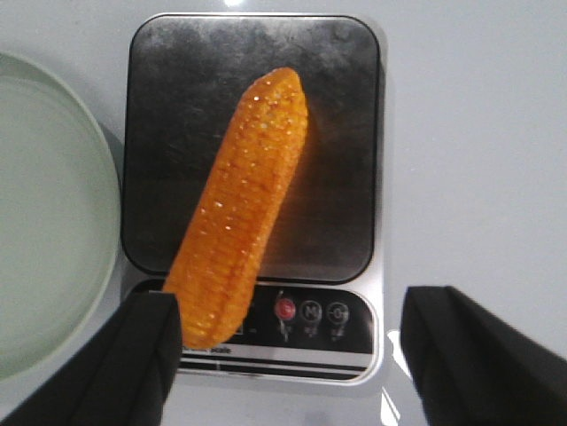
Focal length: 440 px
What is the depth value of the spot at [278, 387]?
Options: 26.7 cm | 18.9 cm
26.7 cm
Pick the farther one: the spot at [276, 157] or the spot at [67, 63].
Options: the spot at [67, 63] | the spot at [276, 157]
the spot at [67, 63]
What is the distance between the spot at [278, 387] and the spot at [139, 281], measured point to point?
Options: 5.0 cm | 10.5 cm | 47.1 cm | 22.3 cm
10.5 cm
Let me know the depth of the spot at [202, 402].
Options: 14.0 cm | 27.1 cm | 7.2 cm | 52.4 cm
27.1 cm
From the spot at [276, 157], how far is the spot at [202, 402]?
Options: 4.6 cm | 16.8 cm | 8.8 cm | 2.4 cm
16.8 cm
